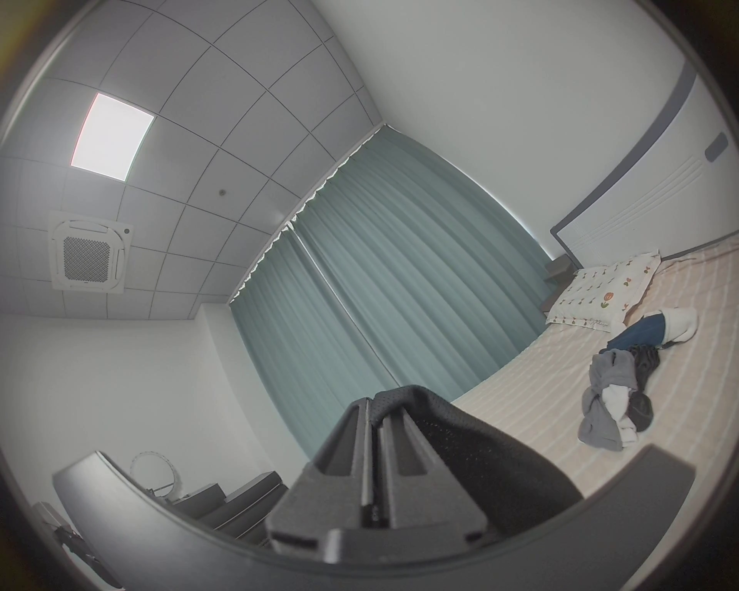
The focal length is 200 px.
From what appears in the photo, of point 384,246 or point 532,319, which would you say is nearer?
point 532,319

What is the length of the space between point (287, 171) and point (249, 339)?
2.186 m

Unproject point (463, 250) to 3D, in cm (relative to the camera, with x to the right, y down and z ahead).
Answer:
(80.1, -37.7, 156.2)

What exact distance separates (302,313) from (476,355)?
177.6 centimetres

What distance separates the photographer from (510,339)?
1.374 metres

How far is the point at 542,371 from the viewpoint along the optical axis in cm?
72.0

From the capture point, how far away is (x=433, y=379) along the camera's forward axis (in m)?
1.592

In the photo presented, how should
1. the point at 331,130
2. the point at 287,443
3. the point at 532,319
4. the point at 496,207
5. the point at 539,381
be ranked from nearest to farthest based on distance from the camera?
the point at 539,381
the point at 532,319
the point at 496,207
the point at 331,130
the point at 287,443

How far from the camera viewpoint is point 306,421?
6.829ft

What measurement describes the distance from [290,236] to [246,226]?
54.0 centimetres

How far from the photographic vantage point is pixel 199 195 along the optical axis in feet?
4.468

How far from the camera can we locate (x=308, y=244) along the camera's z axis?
2.175m

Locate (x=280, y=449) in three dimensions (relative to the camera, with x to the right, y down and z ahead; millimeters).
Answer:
(-1050, 1833, 1885)

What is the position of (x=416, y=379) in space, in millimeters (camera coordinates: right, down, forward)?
(411, 729, 1625)

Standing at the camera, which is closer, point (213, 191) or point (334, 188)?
point (213, 191)

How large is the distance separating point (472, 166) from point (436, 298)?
45.42 inches

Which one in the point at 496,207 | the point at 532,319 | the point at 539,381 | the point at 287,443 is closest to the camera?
the point at 539,381

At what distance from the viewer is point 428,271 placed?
1667 millimetres

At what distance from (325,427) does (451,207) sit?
2594 mm

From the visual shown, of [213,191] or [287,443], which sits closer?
[213,191]

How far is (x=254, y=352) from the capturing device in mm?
2445

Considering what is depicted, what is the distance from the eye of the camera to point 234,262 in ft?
7.428

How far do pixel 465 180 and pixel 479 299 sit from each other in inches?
43.03
